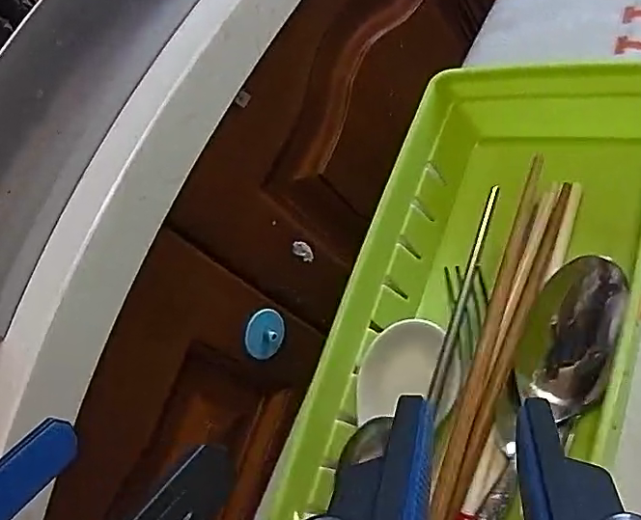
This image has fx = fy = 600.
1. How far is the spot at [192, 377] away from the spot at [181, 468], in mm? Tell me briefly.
About 248 millimeters, straight-line.
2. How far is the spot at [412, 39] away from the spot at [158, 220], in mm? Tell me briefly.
About 306 millimeters, straight-line.
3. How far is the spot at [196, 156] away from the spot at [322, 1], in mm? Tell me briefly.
About 167 millimeters, straight-line.
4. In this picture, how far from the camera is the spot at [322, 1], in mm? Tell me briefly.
Roughly 417 millimeters from the viewpoint.
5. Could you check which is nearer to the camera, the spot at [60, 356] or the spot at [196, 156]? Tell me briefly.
The spot at [60, 356], I think.
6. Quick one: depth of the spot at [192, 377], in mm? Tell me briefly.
I'd estimate 392 millimeters.
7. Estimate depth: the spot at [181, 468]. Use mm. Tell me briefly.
Somewhere near 150 millimeters.
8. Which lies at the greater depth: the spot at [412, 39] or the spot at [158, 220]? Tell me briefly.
The spot at [412, 39] lies farther out.
